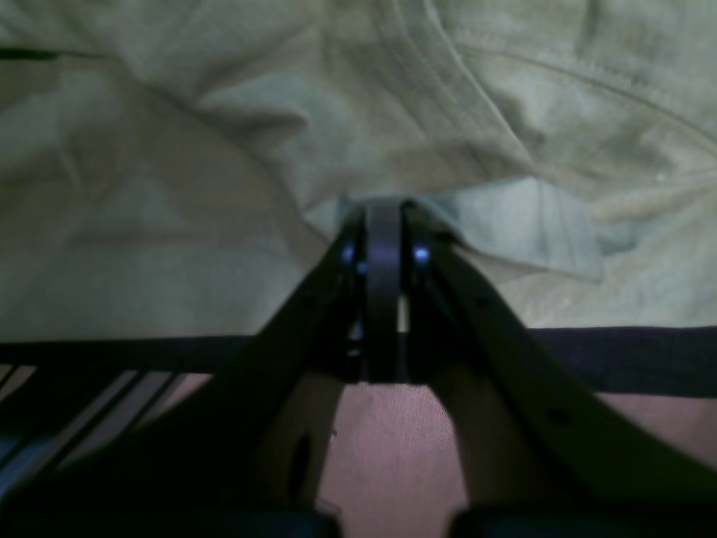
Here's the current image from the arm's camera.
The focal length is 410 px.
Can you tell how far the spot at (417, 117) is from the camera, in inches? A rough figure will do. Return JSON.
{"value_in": 5}

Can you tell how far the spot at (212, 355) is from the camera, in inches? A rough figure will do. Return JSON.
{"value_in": 7}

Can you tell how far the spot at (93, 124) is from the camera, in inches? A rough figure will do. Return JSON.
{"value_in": 6}

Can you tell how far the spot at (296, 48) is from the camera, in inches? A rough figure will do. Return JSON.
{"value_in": 5}

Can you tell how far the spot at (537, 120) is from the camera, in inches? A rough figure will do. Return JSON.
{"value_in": 5}

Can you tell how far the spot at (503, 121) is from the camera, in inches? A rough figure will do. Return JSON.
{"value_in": 5}

